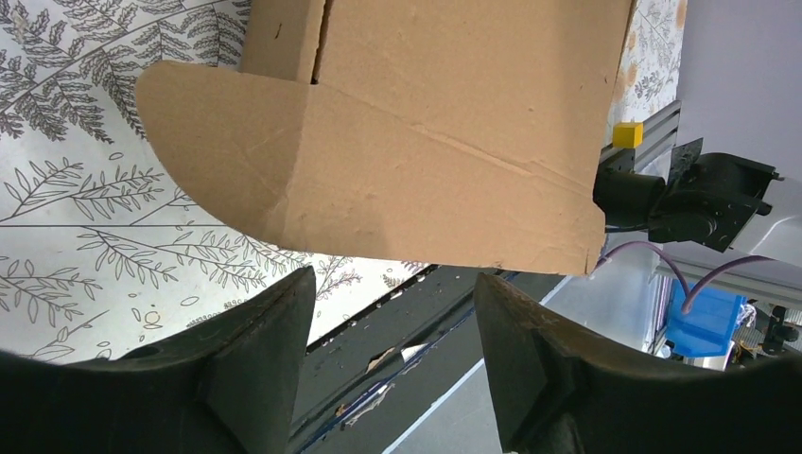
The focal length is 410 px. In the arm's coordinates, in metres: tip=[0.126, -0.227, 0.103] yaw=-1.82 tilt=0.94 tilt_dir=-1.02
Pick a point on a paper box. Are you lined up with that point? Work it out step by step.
Paper box: at (419, 158)
Going straight down, the gripper lands at: (355, 265)
Offset right in the image ≈ 0.037 m
Offset up in the image ≈ 0.041 m
Image right, in the arm's axes = (cos(yaw), sin(yaw)) = (cos(-1.82), sin(-1.82)) = (-0.247, -0.969)
Image up, in the arm's axes = (-sin(yaw), cos(yaw)) = (0.969, -0.247)
Move = offset right * image right + offset up * image up = 0.037 * (-0.247, -0.969) + 0.041 * (0.969, -0.247) = (0.031, -0.046) m
Goal = tip + move = (0.126, -0.227) + (0.031, -0.046) = (0.157, -0.273) m
Length of the move = sqrt(0.031^2 + (-0.046)^2) = 0.055 m
Lined up (within 0.02 m)? 0.055 >= 0.02, so no
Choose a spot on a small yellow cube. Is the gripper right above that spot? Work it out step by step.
Small yellow cube: at (627, 131)
Going straight down, the gripper lands at: (355, 265)
Offset right in the image ≈ 0.438 m
Offset up in the image ≈ 0.051 m
Image right, in the arm's axes = (cos(yaw), sin(yaw)) = (cos(-1.82), sin(-1.82)) = (-0.247, -0.969)
Image up, in the arm's axes = (-sin(yaw), cos(yaw)) = (0.969, -0.247)
Move = offset right * image right + offset up * image up = 0.438 * (-0.247, -0.969) + 0.051 * (0.969, -0.247) = (-0.059, -0.437) m
Goal = tip + move = (0.126, -0.227) + (-0.059, -0.437) = (0.067, -0.664) m
Length of the move = sqrt((-0.059)^2 + (-0.437)^2) = 0.441 m
Lined up (within 0.02 m)? 0.441 >= 0.02, so no
